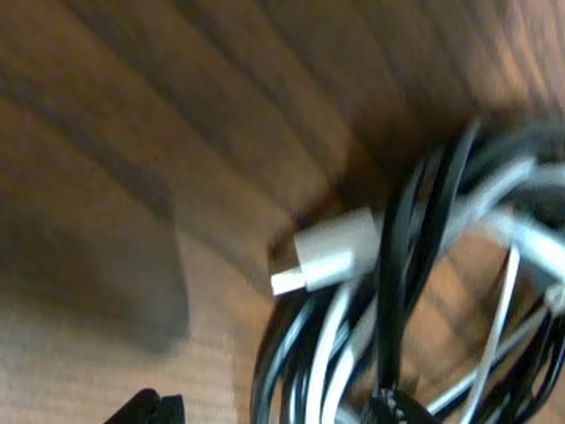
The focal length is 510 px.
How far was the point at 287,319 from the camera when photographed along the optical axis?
0.12 meters

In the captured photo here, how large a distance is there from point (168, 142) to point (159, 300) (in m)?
0.03

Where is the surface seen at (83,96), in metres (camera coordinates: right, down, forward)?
(-0.028, -0.016, 0.072)

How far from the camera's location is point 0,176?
0.235 ft

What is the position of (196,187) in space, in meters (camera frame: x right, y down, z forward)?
(-0.015, -0.004, 0.089)

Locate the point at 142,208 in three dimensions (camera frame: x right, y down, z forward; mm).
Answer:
(-24, -1, 86)

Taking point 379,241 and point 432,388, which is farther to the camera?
point 432,388

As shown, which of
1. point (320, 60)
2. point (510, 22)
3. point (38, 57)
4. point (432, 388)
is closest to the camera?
point (38, 57)

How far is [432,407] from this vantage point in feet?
0.62

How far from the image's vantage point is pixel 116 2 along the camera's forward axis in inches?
2.71

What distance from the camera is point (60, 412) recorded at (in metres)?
0.10

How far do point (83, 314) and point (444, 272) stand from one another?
0.330 feet

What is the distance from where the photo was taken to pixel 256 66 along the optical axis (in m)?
0.08

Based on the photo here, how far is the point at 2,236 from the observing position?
0.08 metres

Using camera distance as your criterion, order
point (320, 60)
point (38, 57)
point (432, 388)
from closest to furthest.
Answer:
point (38, 57) → point (320, 60) → point (432, 388)

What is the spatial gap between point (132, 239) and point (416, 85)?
0.06 meters

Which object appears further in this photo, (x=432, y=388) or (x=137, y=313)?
(x=432, y=388)

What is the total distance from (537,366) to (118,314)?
0.17 meters

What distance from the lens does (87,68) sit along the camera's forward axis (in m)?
0.07

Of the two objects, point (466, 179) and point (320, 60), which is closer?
point (320, 60)

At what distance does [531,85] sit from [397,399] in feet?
0.27

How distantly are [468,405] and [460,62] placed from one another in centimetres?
13.4

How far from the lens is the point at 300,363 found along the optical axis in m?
0.12
